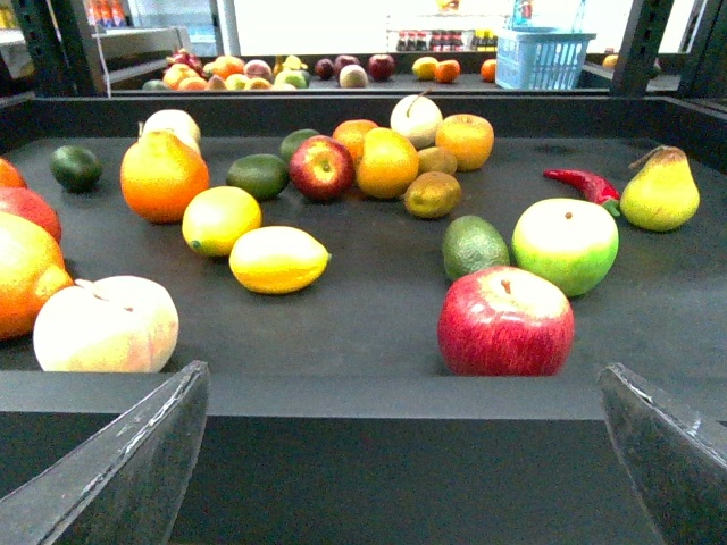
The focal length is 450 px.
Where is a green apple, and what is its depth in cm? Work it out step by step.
Position in the image: (563, 237)
Edges: (523, 213), (610, 267)
Size in the image = sqrt((610 - 523)**2 + (267 - 213)**2) = 102 px
Physical size ~ 8.3 cm
Distance = focal length * physical size / size in the image = 450 * 8.3 / 102 = 36.6 cm
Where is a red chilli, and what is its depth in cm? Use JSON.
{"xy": [594, 186], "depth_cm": 57.9}
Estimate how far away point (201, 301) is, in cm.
38.9
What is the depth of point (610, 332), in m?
0.346
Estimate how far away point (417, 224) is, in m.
0.490
